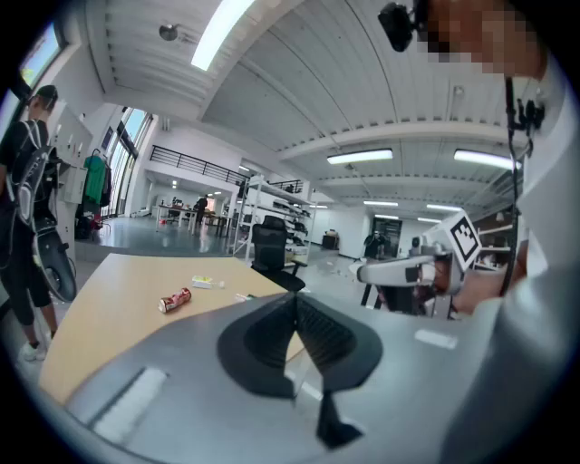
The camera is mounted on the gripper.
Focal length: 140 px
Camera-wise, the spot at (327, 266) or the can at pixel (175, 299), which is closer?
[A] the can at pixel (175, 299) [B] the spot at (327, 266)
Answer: A
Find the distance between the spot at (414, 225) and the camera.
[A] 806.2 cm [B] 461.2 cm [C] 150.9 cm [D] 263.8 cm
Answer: B
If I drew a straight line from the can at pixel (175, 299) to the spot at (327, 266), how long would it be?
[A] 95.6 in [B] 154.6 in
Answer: B
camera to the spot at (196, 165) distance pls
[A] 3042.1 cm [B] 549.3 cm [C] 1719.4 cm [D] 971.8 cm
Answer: B
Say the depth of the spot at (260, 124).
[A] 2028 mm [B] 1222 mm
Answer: A
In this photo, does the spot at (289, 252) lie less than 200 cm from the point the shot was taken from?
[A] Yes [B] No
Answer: B
